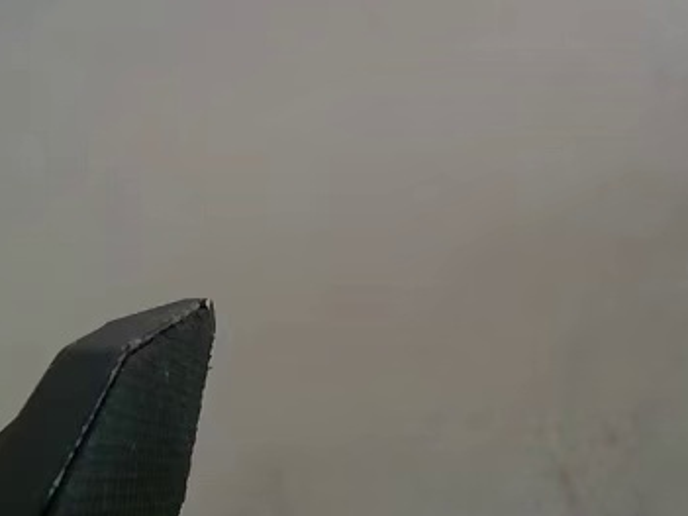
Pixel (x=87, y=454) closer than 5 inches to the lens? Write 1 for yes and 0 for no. 1
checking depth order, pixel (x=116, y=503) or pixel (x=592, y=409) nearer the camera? Pixel (x=116, y=503).
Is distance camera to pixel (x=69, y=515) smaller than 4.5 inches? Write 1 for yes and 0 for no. 1
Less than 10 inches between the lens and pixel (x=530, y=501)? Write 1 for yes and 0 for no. 1
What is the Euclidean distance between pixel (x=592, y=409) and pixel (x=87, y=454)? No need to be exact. 5 inches.
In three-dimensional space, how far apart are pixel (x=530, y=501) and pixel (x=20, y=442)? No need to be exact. 5 inches.
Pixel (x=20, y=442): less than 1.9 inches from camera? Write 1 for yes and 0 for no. 0
